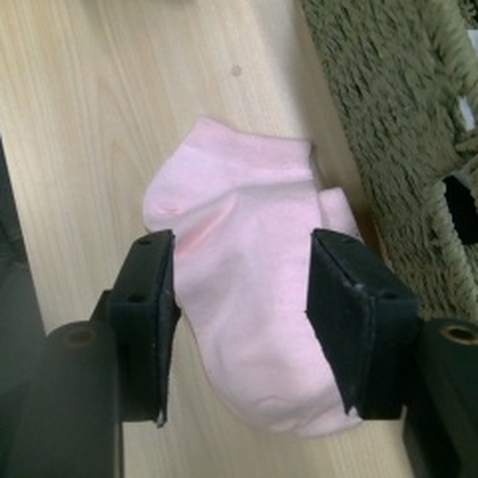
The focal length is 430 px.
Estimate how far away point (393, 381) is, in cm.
7.4
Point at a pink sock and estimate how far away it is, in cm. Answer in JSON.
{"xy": [241, 206], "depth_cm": 21.3}
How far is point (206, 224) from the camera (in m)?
0.22
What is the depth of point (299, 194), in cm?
20.8
